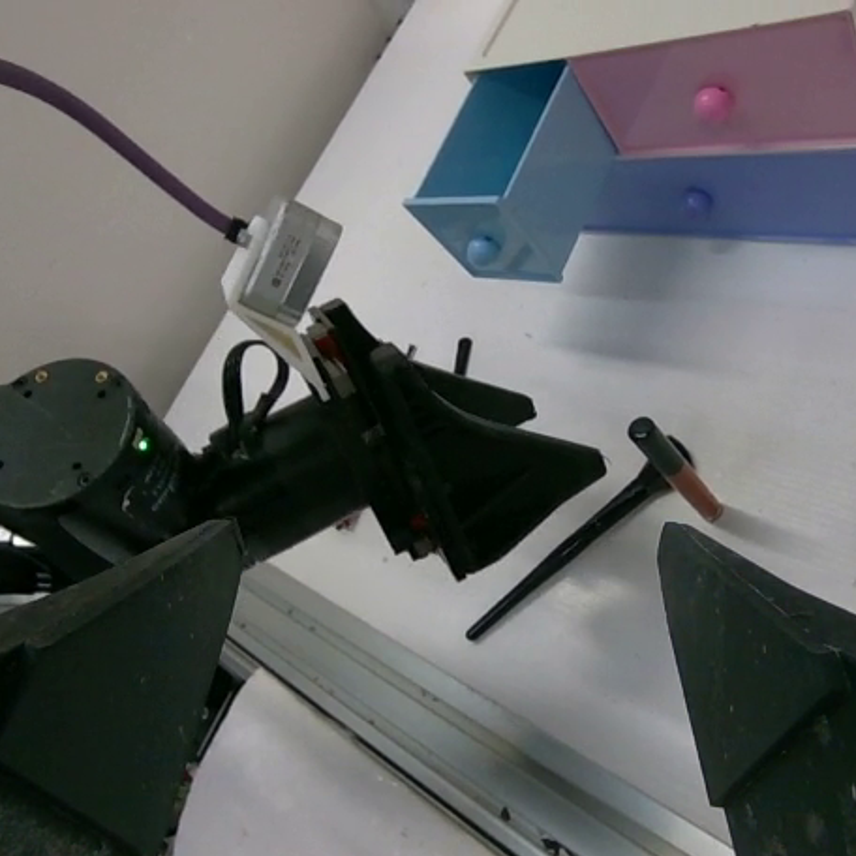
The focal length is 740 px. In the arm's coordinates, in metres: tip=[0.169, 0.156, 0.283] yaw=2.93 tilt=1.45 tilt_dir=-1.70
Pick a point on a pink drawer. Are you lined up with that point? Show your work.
Pink drawer: at (778, 85)
Going straight down, the gripper lands at: (794, 742)
Offset right in the image ≈ 0.083 m, ignoring height (the point only appears left of the landing spot because of the viewpoint)
Offset up in the image ≈ 0.271 m
Image right, in the arm's axes = (cos(yaw), sin(yaw)) = (cos(2.93), sin(2.93)) = (-0.978, 0.210)
Image up, in the arm's axes = (-sin(yaw), cos(yaw)) = (-0.210, -0.978)
Move = offset right * image right + offset up * image up = 0.083 * (-0.978, 0.210) + 0.271 * (-0.210, -0.978) = (-0.138, -0.248) m
Goal = tip + move = (0.169, 0.156) + (-0.138, -0.248) = (0.031, -0.092) m
Distance to move = sqrt((-0.138)^2 + (-0.248)^2) = 0.284 m
Lined up (within 0.02 m)? 0.284 >= 0.02, so no
